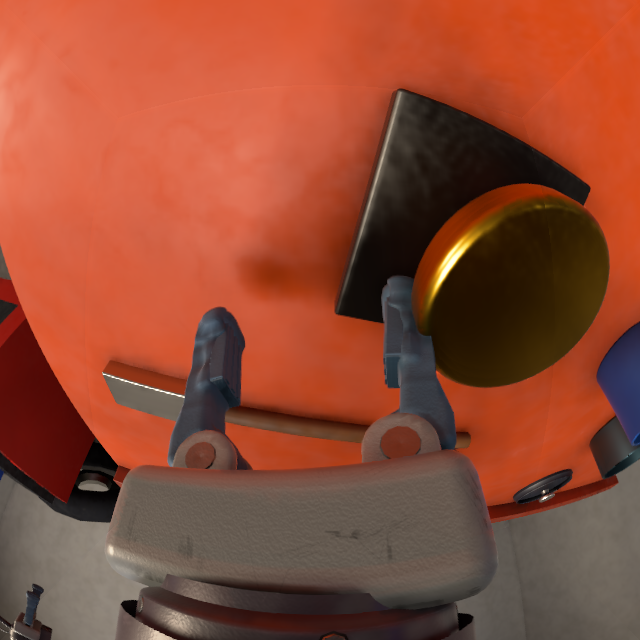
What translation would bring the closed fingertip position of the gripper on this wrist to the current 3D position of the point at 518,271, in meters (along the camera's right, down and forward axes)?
(0.062, -0.012, -0.050)

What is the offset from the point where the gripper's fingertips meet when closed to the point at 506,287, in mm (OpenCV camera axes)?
(60, -7, -46)

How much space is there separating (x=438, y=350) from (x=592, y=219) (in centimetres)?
6.8

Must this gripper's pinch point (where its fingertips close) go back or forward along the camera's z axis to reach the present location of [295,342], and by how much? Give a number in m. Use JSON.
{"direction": "forward", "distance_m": 0.057}

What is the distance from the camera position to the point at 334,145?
0.111 metres

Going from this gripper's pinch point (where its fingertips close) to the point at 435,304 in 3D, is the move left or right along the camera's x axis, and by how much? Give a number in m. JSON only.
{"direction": "right", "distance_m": 0.038}

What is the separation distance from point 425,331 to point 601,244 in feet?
0.226

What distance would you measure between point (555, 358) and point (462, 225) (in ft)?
0.243

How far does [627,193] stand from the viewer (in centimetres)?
9.9

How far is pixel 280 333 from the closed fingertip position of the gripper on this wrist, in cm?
5.8

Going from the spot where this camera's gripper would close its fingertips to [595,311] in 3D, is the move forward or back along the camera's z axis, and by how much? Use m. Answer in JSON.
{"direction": "back", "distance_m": 0.043}

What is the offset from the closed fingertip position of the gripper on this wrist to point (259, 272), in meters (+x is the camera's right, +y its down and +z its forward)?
(-0.027, -0.022, 0.028)

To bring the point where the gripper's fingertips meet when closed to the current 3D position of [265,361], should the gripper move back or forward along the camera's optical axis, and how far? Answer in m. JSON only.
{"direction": "forward", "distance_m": 0.069}

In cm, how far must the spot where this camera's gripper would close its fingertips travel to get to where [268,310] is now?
5.0

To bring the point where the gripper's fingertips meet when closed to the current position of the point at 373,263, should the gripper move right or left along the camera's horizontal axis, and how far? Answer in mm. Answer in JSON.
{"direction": "right", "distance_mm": 29}

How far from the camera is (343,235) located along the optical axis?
0.137 metres

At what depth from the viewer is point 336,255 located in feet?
0.471

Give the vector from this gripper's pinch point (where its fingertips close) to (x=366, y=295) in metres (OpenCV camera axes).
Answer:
(0.027, -0.009, 0.020)

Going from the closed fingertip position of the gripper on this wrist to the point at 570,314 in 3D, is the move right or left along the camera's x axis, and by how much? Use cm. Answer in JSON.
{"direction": "right", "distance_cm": 9.5}

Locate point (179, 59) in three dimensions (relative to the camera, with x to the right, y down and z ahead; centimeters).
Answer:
(-6.0, -11.2, 8.4)
